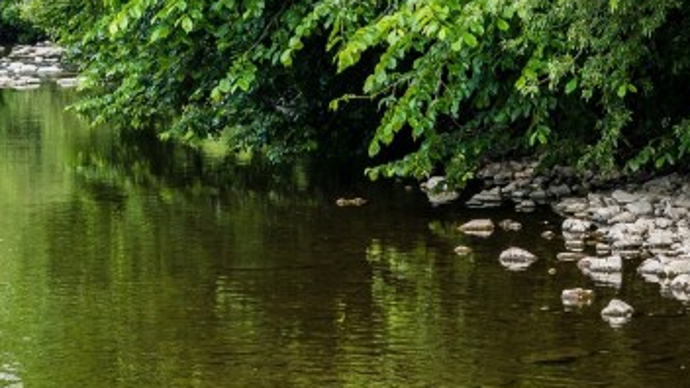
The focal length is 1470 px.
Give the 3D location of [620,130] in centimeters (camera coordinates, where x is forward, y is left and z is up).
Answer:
(1529, -279, 65)

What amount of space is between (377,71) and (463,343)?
4191 millimetres

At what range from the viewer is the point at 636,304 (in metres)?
12.3

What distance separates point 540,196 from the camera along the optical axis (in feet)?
57.2

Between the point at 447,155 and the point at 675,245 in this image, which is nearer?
the point at 675,245

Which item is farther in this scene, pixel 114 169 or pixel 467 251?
pixel 114 169

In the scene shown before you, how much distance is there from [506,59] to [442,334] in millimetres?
4138

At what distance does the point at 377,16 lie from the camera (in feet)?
51.6

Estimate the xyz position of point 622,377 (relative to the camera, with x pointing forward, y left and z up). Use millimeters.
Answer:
(10377, -1895, -1256)

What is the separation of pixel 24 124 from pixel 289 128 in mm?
10105

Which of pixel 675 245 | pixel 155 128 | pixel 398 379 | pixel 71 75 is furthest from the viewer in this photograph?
pixel 71 75

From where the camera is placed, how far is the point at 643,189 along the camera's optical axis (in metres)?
16.5

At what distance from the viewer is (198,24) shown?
1750cm

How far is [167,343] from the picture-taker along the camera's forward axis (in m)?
11.6

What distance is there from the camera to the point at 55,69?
42.0 meters

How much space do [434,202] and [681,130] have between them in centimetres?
379

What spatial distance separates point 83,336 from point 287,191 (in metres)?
7.54

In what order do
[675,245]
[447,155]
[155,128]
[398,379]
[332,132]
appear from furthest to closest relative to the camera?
[155,128] > [332,132] > [447,155] > [675,245] > [398,379]

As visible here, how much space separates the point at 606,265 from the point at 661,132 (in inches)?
134

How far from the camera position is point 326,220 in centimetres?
1689

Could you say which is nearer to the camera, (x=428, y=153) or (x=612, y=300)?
(x=612, y=300)

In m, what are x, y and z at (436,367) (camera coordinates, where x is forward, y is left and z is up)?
(10.81, -0.65, -1.25)

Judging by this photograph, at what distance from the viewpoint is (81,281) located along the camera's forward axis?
1401cm
